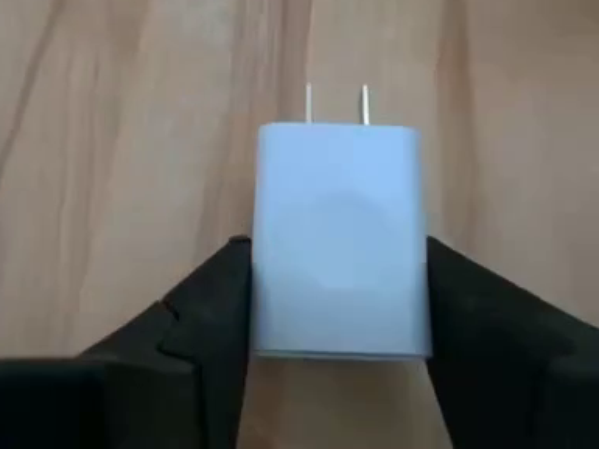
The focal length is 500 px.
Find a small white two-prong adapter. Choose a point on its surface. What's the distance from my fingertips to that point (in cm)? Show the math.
Where the fingertips would meet: at (329, 257), depth ≈ 10.9 cm
Small white two-prong adapter: at (338, 257), depth ≈ 9.1 cm
Ahead = object depth − fingertip depth = 9.1 − 10.9 = -1.8 cm
Right of the fingertips ≈ 0.0 cm
Down from the fingertips ≈ -0.3 cm
Straight-line distance = √(ahead² + right² + down²) = √((-1.8)² + 0.0² + (-0.3)²) = 1.8 cm
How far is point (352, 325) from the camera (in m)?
0.087
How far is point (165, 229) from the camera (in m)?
0.115
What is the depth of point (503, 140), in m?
0.131
